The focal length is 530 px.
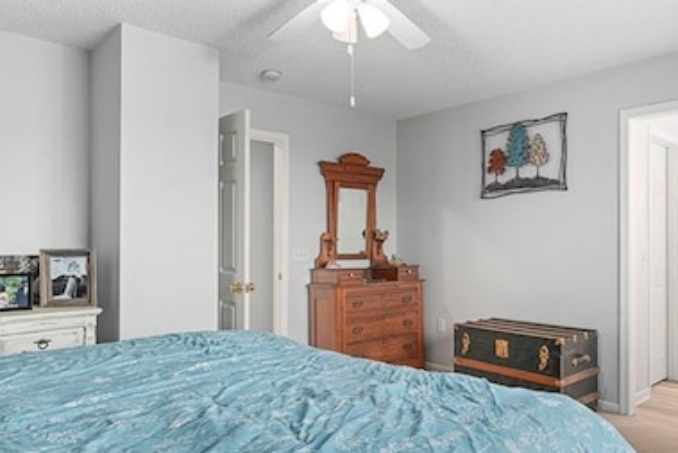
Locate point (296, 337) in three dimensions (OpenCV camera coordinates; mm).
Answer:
(-347, 964, 4657)

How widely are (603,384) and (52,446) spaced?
3629 mm

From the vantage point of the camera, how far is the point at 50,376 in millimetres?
1899

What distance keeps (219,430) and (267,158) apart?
395 centimetres

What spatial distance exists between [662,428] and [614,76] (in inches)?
97.6

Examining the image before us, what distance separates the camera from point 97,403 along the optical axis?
62.9 inches

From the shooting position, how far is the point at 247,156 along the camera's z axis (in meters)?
3.68

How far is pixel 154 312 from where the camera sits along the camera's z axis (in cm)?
333

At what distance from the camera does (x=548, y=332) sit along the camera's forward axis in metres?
3.81

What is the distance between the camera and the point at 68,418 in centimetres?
149

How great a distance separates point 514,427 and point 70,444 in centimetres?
105

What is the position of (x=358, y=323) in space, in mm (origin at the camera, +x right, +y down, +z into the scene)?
(192, 841, 4598)

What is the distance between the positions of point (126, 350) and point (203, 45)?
2.11 m

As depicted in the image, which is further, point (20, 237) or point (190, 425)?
point (20, 237)

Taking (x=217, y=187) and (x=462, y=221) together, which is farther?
(x=462, y=221)

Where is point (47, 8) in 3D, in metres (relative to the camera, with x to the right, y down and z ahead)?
(-1.52, -1.15, 3.06)

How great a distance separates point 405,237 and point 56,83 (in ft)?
10.4

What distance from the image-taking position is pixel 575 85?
389 centimetres

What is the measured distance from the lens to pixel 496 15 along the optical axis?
284 cm

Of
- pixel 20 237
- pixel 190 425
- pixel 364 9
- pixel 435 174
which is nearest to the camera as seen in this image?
pixel 190 425

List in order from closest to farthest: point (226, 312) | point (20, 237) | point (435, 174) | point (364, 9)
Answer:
point (364, 9) → point (20, 237) → point (226, 312) → point (435, 174)

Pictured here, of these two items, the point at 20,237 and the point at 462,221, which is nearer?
the point at 20,237

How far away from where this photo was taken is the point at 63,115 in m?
3.61
